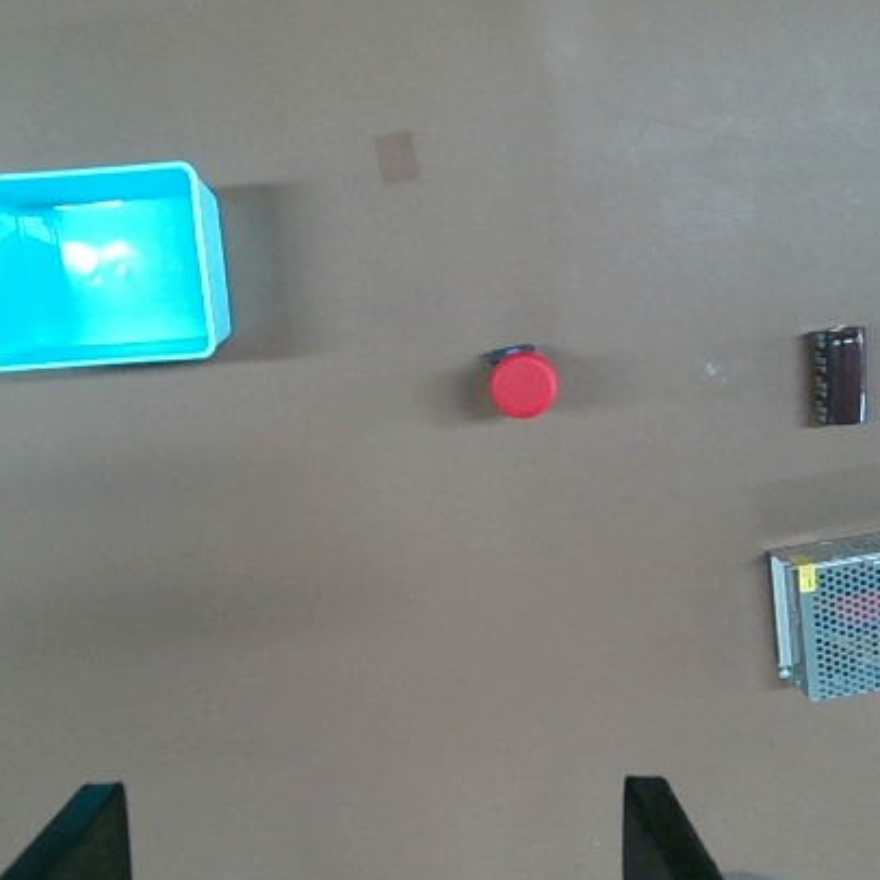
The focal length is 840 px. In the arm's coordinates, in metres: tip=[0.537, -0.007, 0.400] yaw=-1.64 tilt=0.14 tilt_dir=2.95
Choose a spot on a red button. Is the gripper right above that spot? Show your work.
Red button: pixel (525, 376)
Spot straight below the gripper: (428, 435)
Offset right in the image ~ 0.058 m
Offset up in the image ~ 0.046 m
Image right, in the arm's axes = (cos(yaw), sin(yaw)) = (cos(-1.64), sin(-1.64)) = (-0.069, -0.998)
Image up, in the arm's axes = (-sin(yaw), cos(yaw)) = (0.998, -0.069)
Move = offset right * image right + offset up * image up = 0.058 * (-0.069, -0.998) + 0.046 * (0.998, -0.069) = (0.042, -0.061) m
Target = tip + move = (0.537, -0.007) + (0.042, -0.061) = (0.579, -0.068) m
Distance to move = sqrt(0.042**2 + (-0.061)**2) = 0.074 m
Lined up (within 0.02 m)? 0.074 >= 0.02, so no
